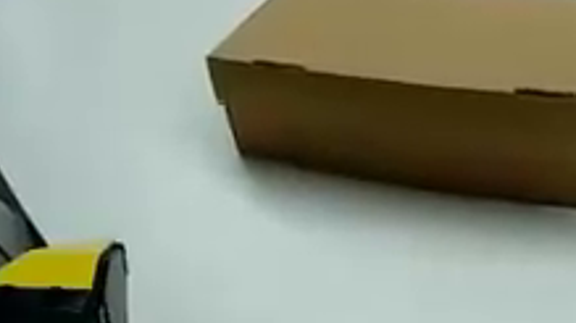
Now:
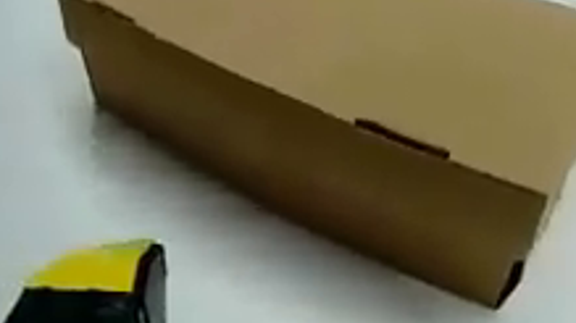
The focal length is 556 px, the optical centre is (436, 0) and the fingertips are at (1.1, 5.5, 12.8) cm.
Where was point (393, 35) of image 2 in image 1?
[497, 37]
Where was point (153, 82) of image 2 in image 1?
[307, 113]
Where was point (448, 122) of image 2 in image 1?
[564, 79]
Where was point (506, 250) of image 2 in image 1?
out of view
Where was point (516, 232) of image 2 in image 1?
out of view
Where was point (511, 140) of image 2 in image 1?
out of view
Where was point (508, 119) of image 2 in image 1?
out of view
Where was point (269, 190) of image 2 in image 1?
[412, 173]
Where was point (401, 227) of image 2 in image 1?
[533, 167]
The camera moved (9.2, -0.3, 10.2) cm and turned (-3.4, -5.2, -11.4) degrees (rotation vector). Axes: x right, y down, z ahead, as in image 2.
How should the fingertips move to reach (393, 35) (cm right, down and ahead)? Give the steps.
Same point in image 1: (497, 37)
Lens distortion: small
Without the rotation = (497, 37) rotated by (3.4, 5.2, 11.4) degrees = (543, 21)
Parallax in x = 543 - 393 = 150 px
Pixels from centre = 543 - 436 = 107 px
Depth = (focal length * move right - pixels from centre * move ahead) / parallax = (556 * 9.2 - 107 * 10.2) / 150 = (5115.2 - 1091.4) / 150 = 4023.8 / 150 = 26.8 cm
Right of the camera = (x - centre x) * depth / focal length = (393 - 436) * 26.8 / 556 = -2.1 cm
Down from the camera = (y - centre y) * depth / focal length = (35 - 0) * 26.8 / 556 = 1.7 cm
Offset = (right, down, depth) - fingertips = (-2.1, 1.7, 26.8) - (1.1, 5.5, 12.8) = (-3.2, -3.8, 14.0) cm
If I closed now, would that point be between the fingertips? no
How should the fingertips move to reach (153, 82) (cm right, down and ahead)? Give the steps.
Same point in image 1: (307, 113)
Lens distortion: too large to triangulate
Estimated depth: about 27.2 cm
Right of the camera: about -15.4 cm
Down from the camera: about 4.5 cm
Offset = (right, down, depth) - fingertips = (-15.4, 4.5, 27.2) - (1.1, 5.5, 12.8) = (-16.5, -1.0, 14.4) cm
If I closed now, would that point be between the fingertips? no
